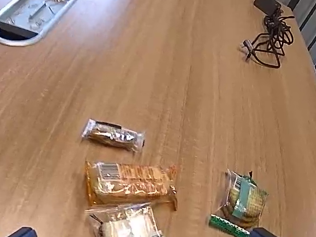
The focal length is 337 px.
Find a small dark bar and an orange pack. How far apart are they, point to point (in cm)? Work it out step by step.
Small dark bar: pixel (114, 134), depth ≈ 37.1 cm
Orange pack: pixel (131, 185), depth ≈ 32.8 cm
Offset across the image ≈ 5.6 cm
Depth offset = 37.1 - 32.8 = 4.3 cm
Total distance = √(offset across the image² + depth offset²) = √(5.6² + 4.3²) = 7.1 cm
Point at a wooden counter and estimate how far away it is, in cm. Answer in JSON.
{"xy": [147, 39], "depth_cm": 54.6}
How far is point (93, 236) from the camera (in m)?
0.309
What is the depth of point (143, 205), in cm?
31.3
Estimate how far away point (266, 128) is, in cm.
50.7
